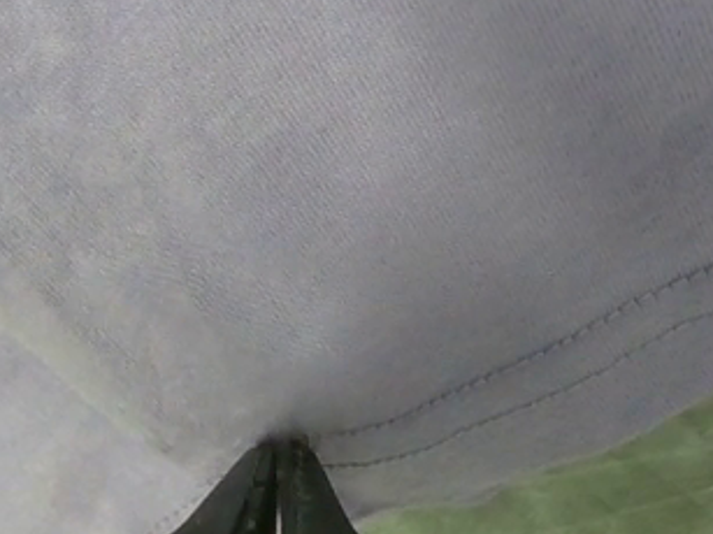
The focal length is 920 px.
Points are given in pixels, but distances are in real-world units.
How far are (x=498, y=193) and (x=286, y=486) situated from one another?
49mm

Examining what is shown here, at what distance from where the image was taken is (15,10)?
111mm

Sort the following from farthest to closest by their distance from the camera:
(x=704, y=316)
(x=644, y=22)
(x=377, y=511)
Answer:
(x=377, y=511) > (x=704, y=316) > (x=644, y=22)

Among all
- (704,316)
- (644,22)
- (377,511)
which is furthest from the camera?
(377,511)

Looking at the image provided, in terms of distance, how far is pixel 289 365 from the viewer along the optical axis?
139 mm

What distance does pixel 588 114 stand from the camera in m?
0.117

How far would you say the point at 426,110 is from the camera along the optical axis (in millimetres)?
117

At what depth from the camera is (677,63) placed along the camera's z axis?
113 mm

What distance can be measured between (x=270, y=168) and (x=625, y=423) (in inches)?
2.69

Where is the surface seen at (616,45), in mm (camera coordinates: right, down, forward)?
(30, -26, 112)

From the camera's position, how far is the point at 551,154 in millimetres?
120

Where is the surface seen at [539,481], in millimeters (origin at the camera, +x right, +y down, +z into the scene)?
(32, 38, 159)

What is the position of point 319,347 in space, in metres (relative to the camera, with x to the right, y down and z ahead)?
(-0.006, 0.012, 0.138)

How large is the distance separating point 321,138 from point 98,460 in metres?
0.076

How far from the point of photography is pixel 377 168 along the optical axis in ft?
0.400

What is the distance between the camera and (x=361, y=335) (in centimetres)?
13.6

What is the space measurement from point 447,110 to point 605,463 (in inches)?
2.87

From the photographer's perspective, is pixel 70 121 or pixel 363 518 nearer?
pixel 70 121

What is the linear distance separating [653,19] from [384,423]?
7.1 centimetres

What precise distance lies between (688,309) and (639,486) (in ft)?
0.138

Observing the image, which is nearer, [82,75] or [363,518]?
[82,75]

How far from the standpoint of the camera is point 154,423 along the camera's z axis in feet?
0.489

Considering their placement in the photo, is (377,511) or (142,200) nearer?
(142,200)
